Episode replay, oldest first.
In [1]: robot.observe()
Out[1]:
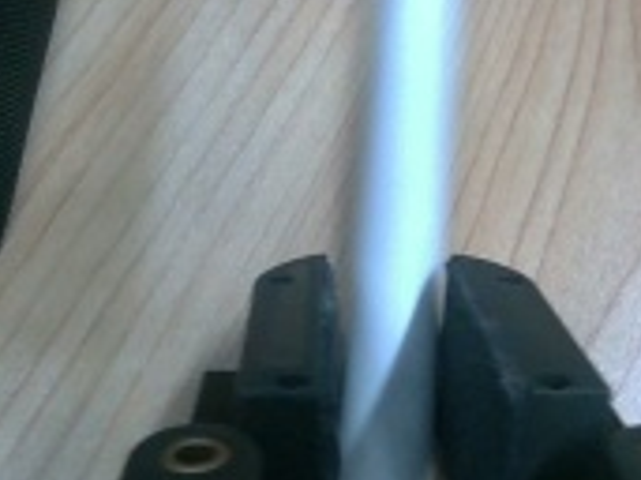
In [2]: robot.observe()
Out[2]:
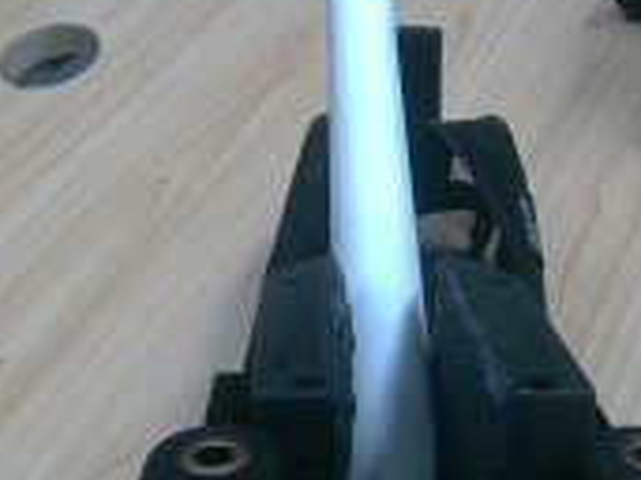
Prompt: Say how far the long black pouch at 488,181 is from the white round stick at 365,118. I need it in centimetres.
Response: 8.5

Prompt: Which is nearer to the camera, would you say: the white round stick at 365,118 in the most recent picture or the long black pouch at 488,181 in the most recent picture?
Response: white round stick

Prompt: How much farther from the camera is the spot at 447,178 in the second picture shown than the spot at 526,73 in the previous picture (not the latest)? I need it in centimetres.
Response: 13.1

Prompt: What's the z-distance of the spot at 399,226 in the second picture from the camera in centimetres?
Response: 12.3

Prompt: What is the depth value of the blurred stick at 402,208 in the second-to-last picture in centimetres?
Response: 10.3

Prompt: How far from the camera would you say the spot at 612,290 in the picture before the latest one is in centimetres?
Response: 12.0

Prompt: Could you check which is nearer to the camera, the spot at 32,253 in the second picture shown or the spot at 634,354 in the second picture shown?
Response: spot at 634,354 in the second picture shown

